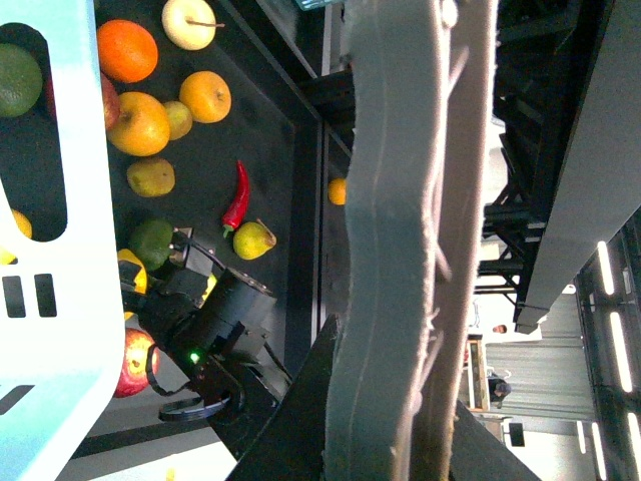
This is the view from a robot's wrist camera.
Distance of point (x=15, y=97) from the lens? Around 39.0 centimeters
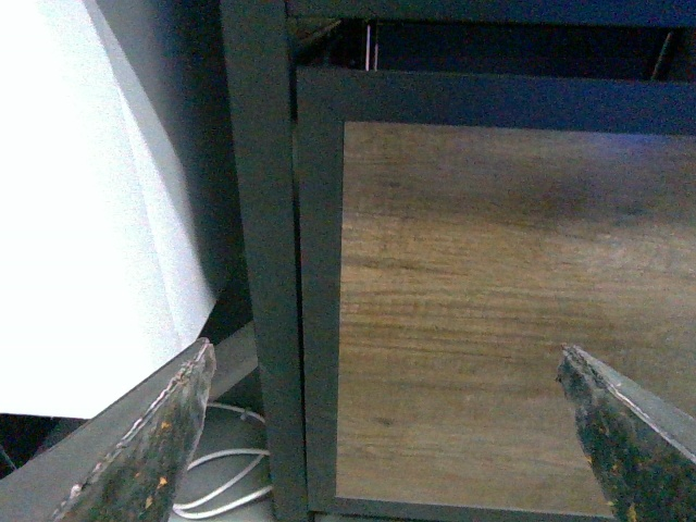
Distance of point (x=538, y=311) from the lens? Around 31.1 centimeters
